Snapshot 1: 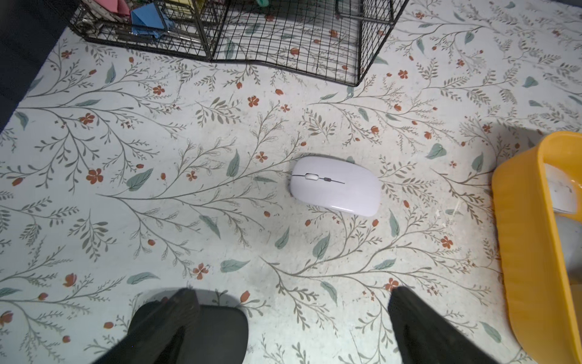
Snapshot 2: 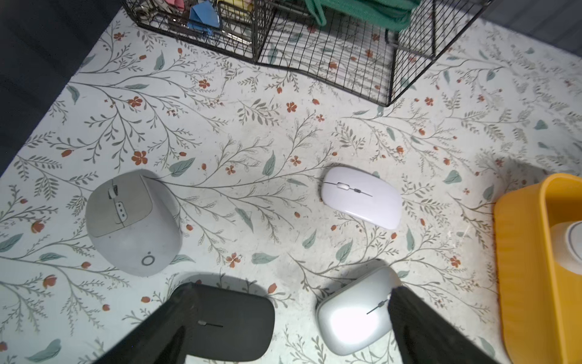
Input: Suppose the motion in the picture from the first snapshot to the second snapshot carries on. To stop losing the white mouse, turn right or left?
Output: left
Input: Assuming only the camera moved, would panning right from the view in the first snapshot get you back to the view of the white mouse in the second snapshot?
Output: yes
